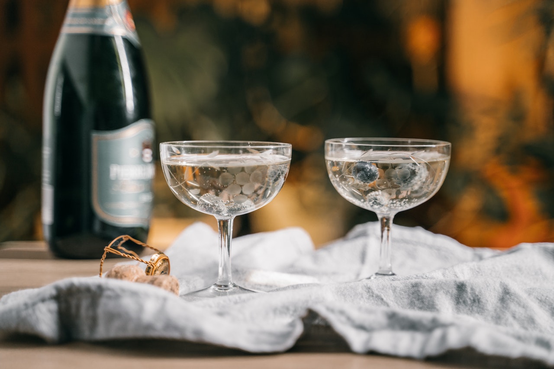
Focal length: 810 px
Check whether the coupe glass at pixel 225,187 measures more than 0.086 metres from side to side. (Y/N)
Answer: Y.
Next: overall length of the glass rim at pixel 226,144.
Answer: 0.099 metres.
For the glass foot base at pixel 219,291 and the bottle label at pixel 124,174, which is farther from the camera?
Answer: The bottle label.
I'm curious how wide the glass stem at pixel 225,251 is.
Answer: 0.008 metres.
ok so the bottle label at pixel 124,174 or the glass foot base at pixel 219,291, which is the big one
Answer: The bottle label.
